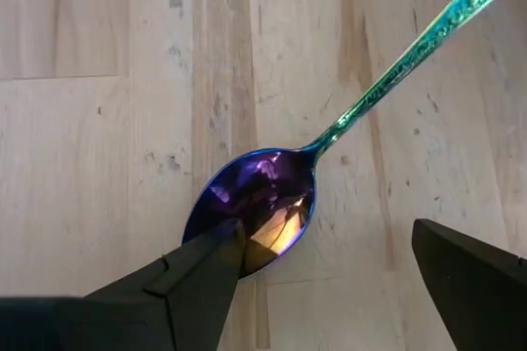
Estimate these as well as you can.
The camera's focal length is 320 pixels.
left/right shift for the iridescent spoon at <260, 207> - 2.2 centimeters to the left
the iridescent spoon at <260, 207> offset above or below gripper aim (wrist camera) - 1.0 centimeters up
